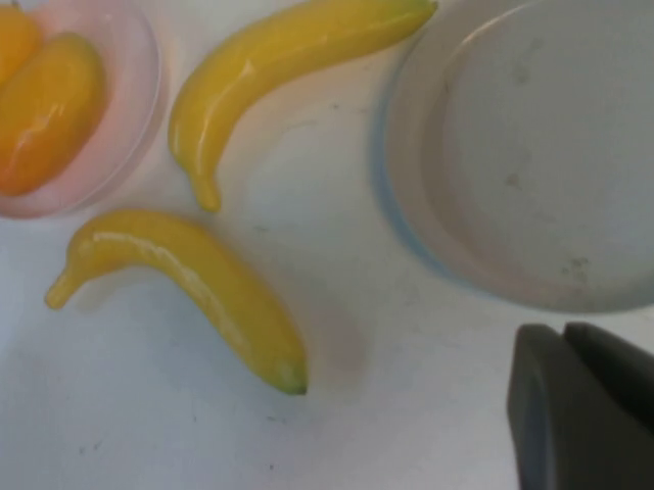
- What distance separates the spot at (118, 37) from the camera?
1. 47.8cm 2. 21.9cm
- 1
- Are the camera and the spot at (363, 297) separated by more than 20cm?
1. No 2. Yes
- 2
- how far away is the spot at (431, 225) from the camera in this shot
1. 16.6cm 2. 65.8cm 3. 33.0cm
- 3
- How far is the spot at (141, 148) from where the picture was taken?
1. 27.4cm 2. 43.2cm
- 2
